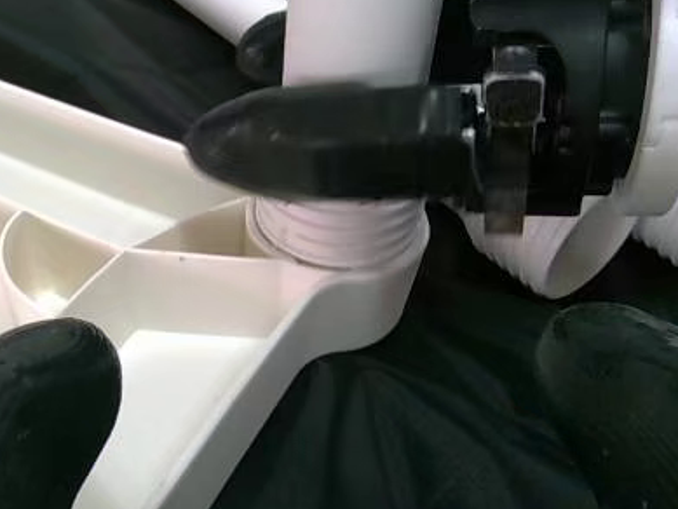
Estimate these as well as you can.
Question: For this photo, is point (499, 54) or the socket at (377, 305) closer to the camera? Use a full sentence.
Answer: Of the socket at (377, 305) and point (499, 54), the one nearer the lens is point (499, 54).

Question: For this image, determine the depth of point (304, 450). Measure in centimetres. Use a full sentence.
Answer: Point (304, 450) sits 17.7 cm from the camera.

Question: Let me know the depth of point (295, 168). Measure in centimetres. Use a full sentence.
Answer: The distance from the camera to point (295, 168) is 16.7 cm.

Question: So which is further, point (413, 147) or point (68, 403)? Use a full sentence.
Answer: Out of point (413, 147) and point (68, 403), the one further from the camera is point (413, 147).

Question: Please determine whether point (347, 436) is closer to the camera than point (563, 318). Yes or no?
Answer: No

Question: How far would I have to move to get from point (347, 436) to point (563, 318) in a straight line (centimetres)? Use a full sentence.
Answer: Point (347, 436) and point (563, 318) are 9.9 cm apart.

